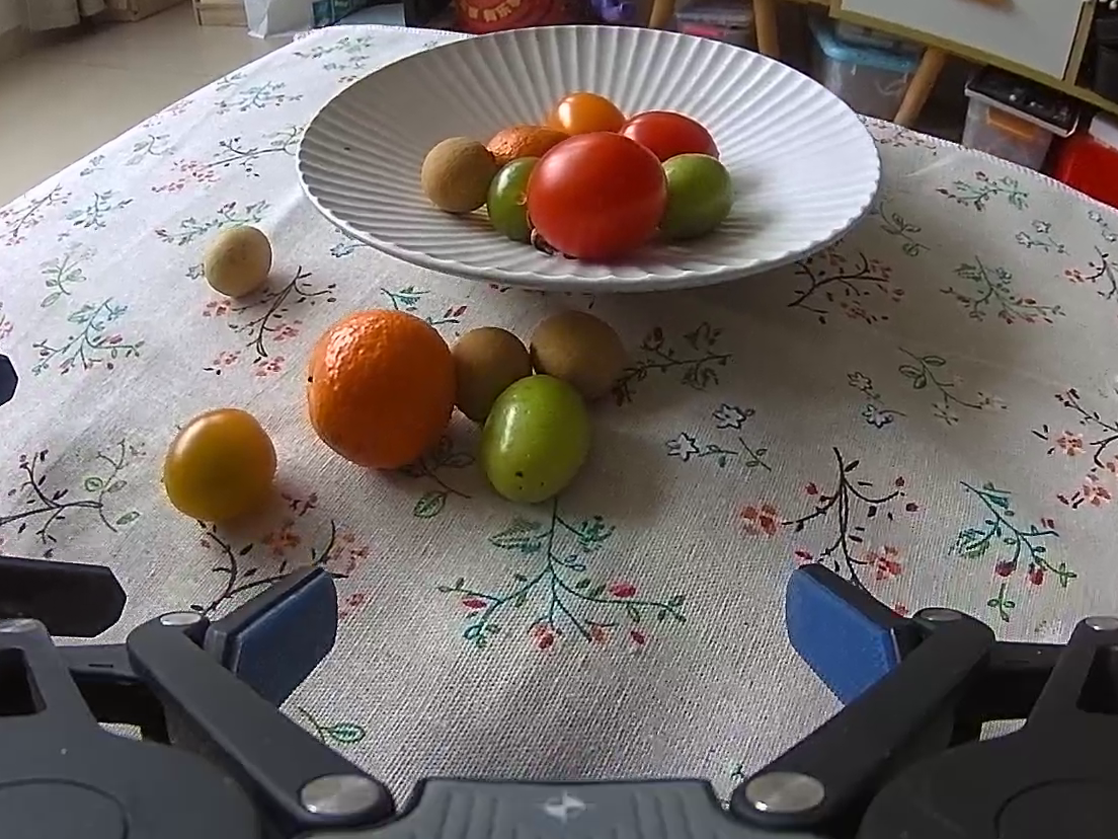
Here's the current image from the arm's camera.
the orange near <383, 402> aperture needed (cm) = 3.8
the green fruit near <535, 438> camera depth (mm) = 179
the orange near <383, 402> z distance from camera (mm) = 177
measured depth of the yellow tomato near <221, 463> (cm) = 17.6
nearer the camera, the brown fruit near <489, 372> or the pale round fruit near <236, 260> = brown fruit
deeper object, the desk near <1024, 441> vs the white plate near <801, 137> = white plate
